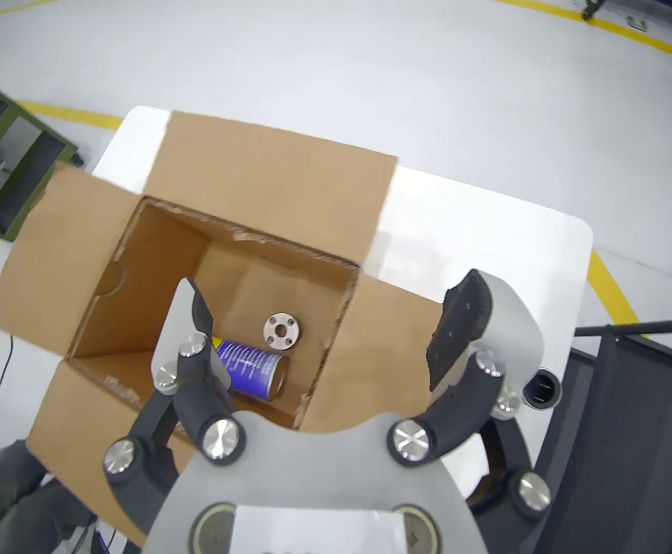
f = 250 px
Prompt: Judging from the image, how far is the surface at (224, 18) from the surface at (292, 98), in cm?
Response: The distance is about 95.8 centimeters.

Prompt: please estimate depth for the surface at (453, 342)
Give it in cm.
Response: Roughly 8.5 centimeters.

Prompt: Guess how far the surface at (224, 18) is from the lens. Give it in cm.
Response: I'd estimate 157.4 centimeters.

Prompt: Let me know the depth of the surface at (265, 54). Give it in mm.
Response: Estimated at 1446 millimeters.

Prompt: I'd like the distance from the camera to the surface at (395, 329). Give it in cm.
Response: It's about 24.3 centimeters away.

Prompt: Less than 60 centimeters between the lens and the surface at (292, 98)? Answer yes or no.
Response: no

